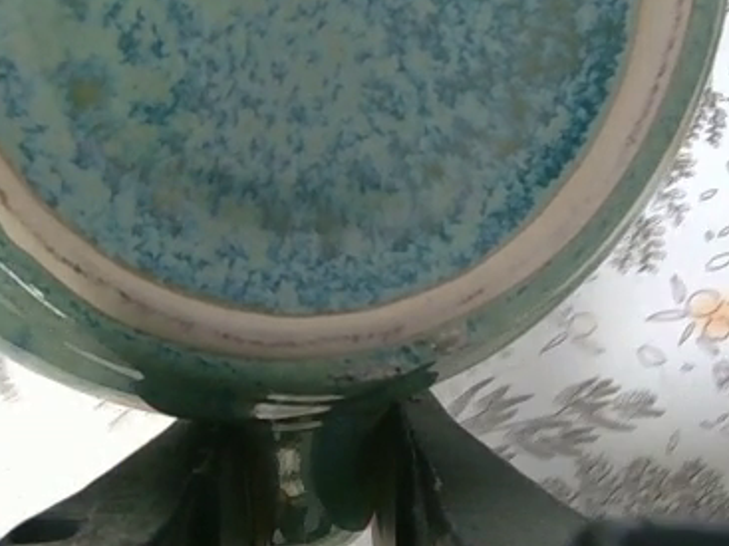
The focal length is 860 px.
What is the Euclidean distance between the spot at column 142, row 141 and the mug near column 265, row 36?
(A) 3.2 centimetres
(B) 1.5 centimetres
B
Distance from camera to the mug near column 265, row 36: does it exceed 20 centimetres?
(A) No
(B) Yes
A
What's the depth of the spot at column 525, row 356 in this frame?
(A) 13.8 centimetres
(B) 112.0 centimetres
(C) 27.7 centimetres
(D) 55.7 centimetres
C
Distance between the spot at column 648, row 475 and the spot at column 42, row 392 please
(A) 20.6 centimetres
(B) 10.1 centimetres
A
Guess how far the spot at column 439, row 439 is from the lens.
(A) 10.1 centimetres
(B) 19.5 centimetres
(C) 5.2 centimetres
A
How far into the scene is the spot at column 42, row 392, counting from the camera?
(A) 29.0 centimetres
(B) 18.7 centimetres
A
How far into the scene is the spot at column 187, row 519, counting from the camera?
(A) 12.6 centimetres
(B) 8.0 centimetres
B
